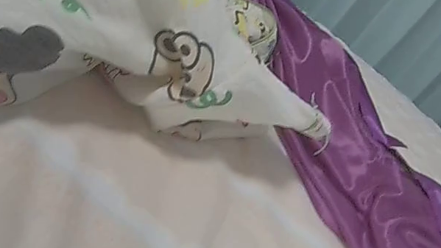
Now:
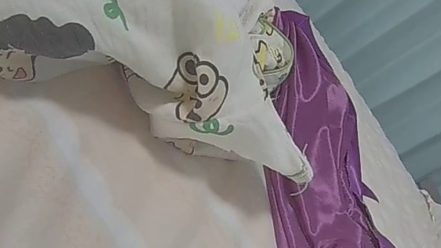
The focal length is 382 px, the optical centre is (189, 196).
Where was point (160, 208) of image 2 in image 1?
[181, 197]
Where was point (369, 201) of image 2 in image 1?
[398, 148]
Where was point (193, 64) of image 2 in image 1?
[171, 39]
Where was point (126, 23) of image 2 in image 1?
[89, 13]
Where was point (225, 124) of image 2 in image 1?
[222, 91]
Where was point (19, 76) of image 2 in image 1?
[0, 100]
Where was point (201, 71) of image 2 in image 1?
[180, 43]
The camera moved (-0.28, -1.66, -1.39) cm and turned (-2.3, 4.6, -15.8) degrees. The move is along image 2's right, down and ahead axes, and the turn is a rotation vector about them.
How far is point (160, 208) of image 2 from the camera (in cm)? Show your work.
Same point in image 1: (181, 197)
Lens distortion: small
Without the rotation = (181, 197) rotated by (2.3, -4.6, 15.8) degrees = (153, 175)
Disparity in y = 175 - 208 = -33 px
Pixels from centre = 175 - 196 = -21 px
Depth = (focal length * move down - pixels from centre * move ahead) / disparity = (382 * (-1.66) - (-21) * (-1.39)) / (-33) = (-634.12 - 29.19) / (-33) = -663.31 / (-33) = 20.1 cm
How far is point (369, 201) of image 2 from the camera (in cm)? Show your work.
Same point in image 1: (398, 148)
Lens distortion: too large to triangulate
Estimated depth: about 52.9 cm
